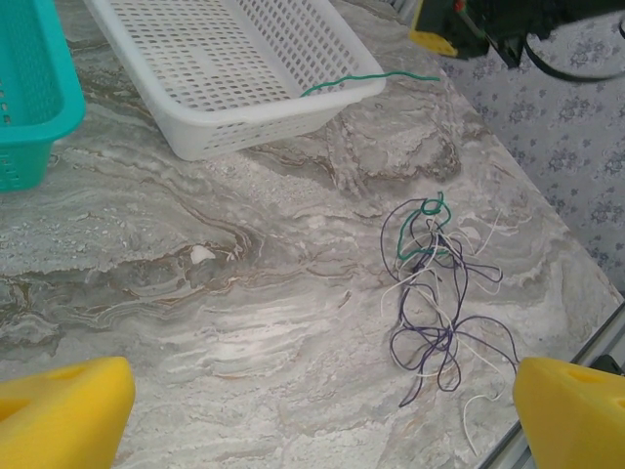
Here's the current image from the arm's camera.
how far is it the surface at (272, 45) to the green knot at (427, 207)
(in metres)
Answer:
Around 0.302 metres
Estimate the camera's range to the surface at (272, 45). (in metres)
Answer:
Around 0.517 metres
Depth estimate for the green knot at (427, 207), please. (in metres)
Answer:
Around 0.513 metres
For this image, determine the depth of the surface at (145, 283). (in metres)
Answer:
Around 0.320 metres
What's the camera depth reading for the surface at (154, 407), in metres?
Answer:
Around 0.279 metres
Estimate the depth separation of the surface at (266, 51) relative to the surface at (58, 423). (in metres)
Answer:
Around 0.451 metres
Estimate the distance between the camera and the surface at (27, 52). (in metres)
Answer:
Around 0.316 metres
